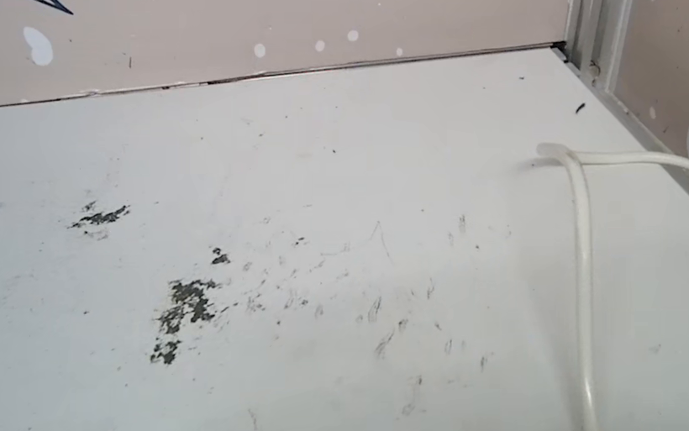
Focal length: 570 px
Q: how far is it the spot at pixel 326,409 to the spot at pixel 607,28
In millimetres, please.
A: 402
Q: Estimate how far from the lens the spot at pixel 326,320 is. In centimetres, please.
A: 26.7
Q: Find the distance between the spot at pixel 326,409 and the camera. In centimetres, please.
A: 23.3
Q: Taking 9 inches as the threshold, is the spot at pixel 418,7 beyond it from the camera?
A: yes
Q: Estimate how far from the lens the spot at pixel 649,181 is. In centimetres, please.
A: 31.9
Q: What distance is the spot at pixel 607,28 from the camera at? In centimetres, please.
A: 46.5
